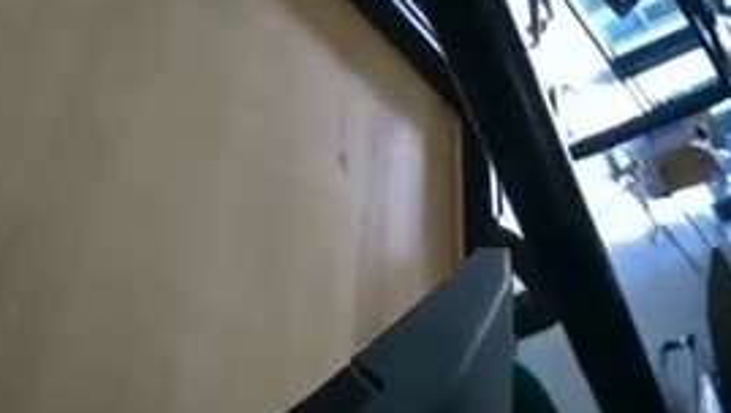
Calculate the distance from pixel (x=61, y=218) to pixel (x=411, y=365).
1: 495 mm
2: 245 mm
2
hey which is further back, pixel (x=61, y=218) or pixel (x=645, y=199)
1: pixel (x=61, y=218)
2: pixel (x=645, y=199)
2
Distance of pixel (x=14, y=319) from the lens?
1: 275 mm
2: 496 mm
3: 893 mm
1
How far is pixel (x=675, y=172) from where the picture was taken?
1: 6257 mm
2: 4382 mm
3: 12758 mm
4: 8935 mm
2
